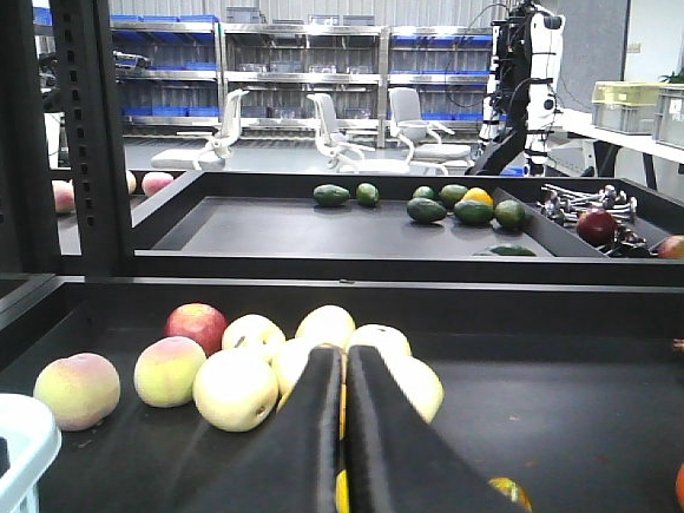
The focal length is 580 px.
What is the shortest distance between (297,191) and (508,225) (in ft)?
1.869

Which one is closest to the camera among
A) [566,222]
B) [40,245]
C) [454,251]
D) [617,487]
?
[617,487]

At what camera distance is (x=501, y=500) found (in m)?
0.067

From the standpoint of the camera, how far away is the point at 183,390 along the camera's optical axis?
62.9 cm

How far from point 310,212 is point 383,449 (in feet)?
4.442

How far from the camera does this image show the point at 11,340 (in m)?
0.681

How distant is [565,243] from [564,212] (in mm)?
269

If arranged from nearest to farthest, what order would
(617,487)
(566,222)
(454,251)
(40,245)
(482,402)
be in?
(617,487) → (482,402) → (40,245) → (454,251) → (566,222)

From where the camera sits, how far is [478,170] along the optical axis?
7.904 feet

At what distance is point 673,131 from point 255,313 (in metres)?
2.026

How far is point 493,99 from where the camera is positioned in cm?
249.2

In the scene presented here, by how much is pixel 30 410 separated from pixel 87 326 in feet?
1.503

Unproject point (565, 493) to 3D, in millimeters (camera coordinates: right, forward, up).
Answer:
(197, 524, -209)

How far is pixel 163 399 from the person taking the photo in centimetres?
62.5

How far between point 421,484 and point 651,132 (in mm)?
2921

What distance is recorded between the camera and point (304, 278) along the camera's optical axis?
0.908 meters

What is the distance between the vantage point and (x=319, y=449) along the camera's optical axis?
0.261 ft

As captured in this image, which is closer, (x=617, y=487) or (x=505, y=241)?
(x=617, y=487)

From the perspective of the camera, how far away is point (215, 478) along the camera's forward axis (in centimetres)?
53.9

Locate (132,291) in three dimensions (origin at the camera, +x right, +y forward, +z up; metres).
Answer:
(-0.289, 0.808, -0.049)

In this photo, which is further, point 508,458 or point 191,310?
point 191,310

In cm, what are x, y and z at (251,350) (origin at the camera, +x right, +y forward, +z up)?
(-10.0, 65.0, -10.5)

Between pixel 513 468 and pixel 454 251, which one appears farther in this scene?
pixel 454 251
